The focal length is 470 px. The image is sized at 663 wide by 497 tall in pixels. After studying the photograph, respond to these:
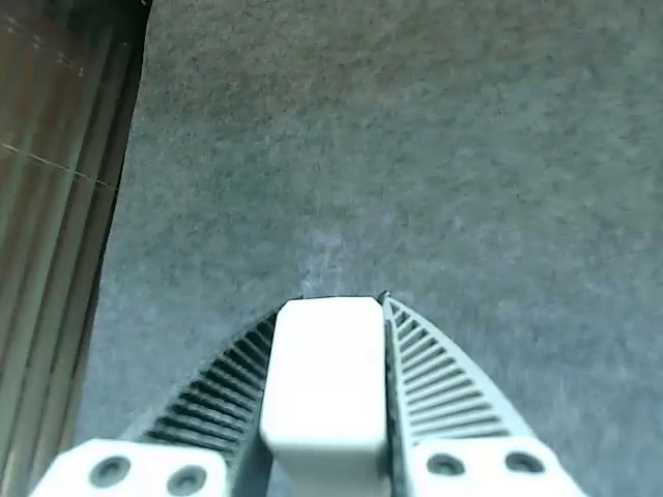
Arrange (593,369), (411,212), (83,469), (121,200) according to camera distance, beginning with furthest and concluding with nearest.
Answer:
(121,200) → (411,212) → (593,369) → (83,469)

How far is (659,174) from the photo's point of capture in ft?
0.834

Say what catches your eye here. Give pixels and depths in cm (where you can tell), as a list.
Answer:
- wooden strip (52, 206)
- white block (322, 384): 9.7 cm

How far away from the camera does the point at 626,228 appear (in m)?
0.255

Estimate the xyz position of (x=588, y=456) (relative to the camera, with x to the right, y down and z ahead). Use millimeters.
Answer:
(132, 105, 238)

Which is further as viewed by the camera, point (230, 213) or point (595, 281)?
point (230, 213)

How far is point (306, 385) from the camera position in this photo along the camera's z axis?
0.318 ft

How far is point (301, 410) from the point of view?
0.093m

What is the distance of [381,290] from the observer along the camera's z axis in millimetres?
303

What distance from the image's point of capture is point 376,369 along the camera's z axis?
0.098 metres

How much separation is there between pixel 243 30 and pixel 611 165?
31.1 cm

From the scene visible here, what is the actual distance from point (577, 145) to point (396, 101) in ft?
0.396

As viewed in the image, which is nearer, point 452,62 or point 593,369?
point 593,369

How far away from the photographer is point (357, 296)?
12.16 inches

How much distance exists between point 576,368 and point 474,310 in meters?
0.059

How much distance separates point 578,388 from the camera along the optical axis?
24.6cm

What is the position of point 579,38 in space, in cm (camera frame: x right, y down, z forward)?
(15.4, -13.0, 28.9)

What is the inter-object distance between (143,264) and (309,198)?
16.0cm
